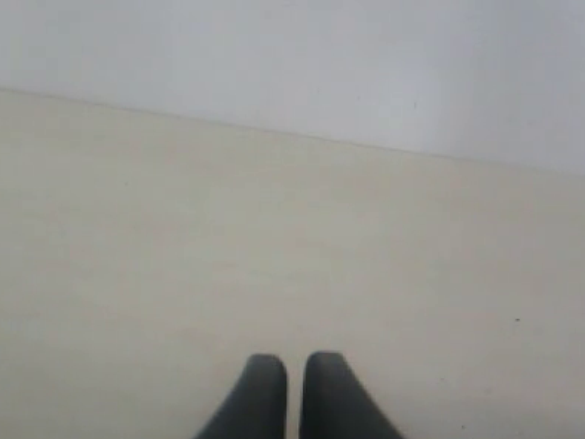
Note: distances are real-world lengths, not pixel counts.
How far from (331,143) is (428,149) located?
9.3cm

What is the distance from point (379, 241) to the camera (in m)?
0.544

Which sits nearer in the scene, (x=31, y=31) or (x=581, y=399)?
(x=581, y=399)

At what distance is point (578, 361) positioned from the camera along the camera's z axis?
1.491 feet

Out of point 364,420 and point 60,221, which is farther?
point 60,221

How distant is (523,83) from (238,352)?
0.395 meters

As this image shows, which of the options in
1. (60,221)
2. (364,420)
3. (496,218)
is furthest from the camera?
(496,218)

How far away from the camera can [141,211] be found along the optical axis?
0.527 meters

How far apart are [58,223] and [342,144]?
0.286m

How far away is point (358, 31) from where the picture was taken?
0.631 meters

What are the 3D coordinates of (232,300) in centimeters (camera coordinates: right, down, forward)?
(-3.7, 5.1, 45.4)

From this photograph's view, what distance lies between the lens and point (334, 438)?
0.087 meters

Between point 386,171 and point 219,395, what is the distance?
323 mm

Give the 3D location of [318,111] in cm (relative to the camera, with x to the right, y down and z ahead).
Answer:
(2.4, -9.9, 67.2)

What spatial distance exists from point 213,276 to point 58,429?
0.494 feet

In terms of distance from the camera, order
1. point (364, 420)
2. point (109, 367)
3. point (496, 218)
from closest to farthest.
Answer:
point (364, 420), point (109, 367), point (496, 218)

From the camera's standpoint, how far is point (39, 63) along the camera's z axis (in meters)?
0.647

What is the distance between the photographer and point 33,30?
63.2 centimetres

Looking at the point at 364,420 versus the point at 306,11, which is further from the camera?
the point at 306,11

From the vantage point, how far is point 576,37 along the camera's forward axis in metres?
0.636

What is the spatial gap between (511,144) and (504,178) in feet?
0.124

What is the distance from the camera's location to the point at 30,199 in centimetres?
51.6

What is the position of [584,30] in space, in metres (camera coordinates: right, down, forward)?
(0.251, -0.162, 0.633)
